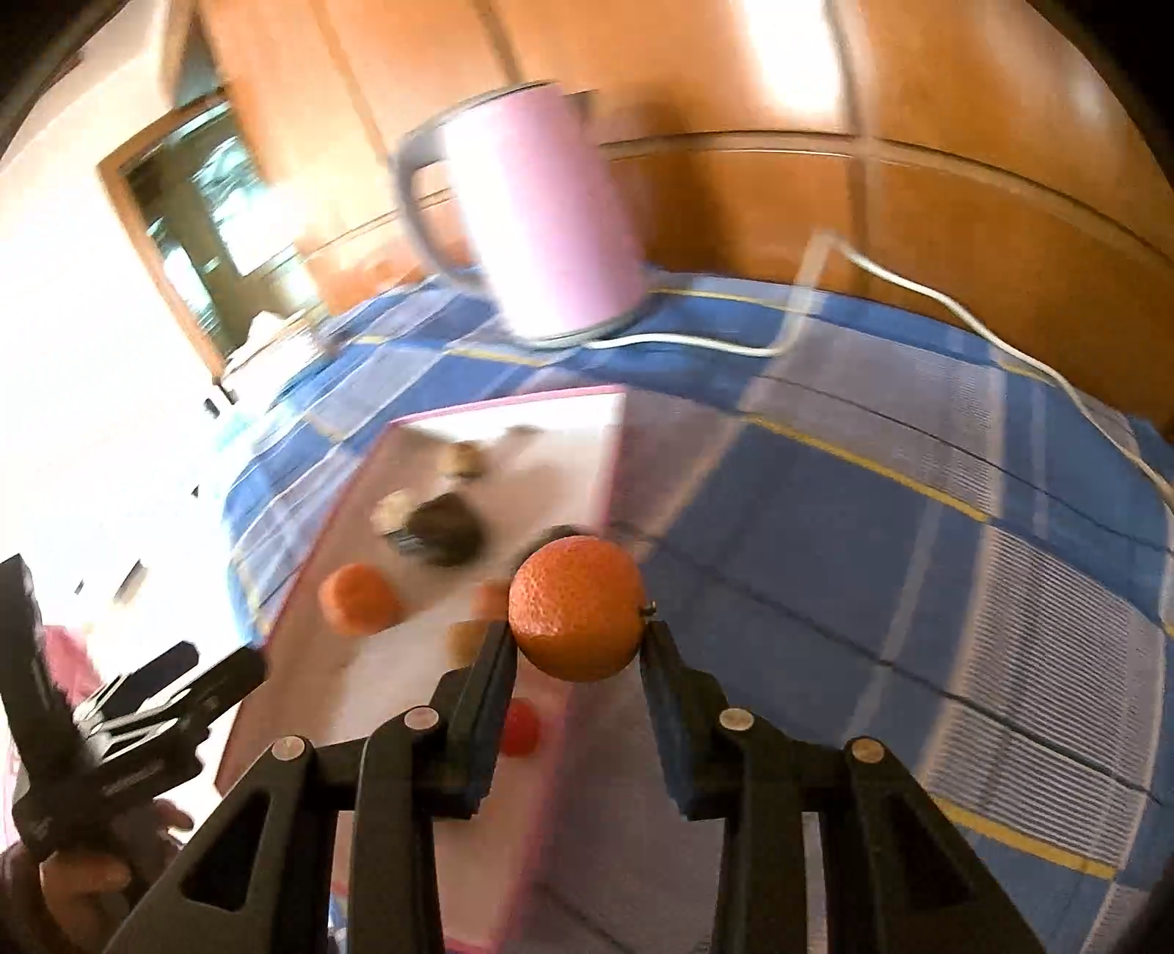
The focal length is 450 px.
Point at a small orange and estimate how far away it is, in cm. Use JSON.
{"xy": [577, 597], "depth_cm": 10.3}
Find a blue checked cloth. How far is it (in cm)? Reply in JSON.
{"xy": [878, 528], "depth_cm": 19.5}
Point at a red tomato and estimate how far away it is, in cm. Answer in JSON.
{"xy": [519, 737], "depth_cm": 15.8}
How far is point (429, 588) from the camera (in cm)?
24.3
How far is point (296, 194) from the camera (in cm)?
85.5
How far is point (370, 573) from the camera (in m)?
0.223
